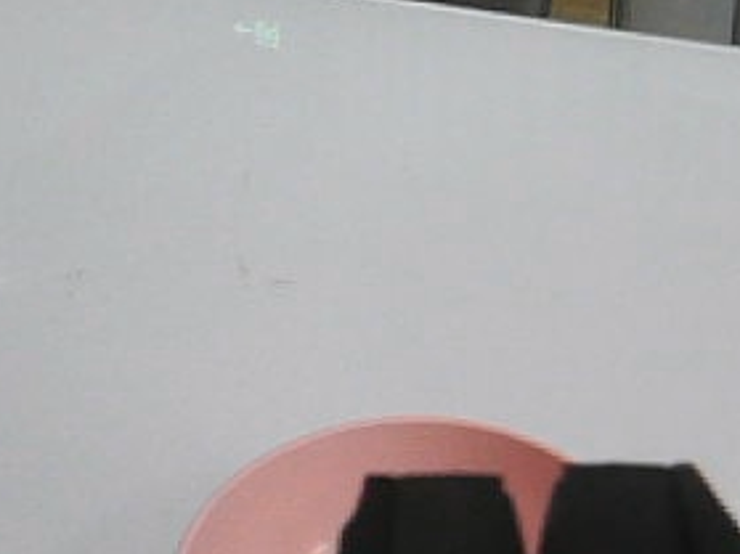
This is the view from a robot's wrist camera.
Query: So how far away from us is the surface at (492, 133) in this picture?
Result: Approximately 0.758 m.
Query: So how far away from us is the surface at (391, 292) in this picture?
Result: Approximately 0.607 m.
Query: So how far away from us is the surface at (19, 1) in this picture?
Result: Approximately 0.927 m.
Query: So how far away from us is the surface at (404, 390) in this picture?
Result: Approximately 0.543 m.
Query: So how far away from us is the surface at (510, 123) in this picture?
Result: Approximately 0.769 m.
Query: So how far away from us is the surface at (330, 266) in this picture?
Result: Approximately 0.627 m.
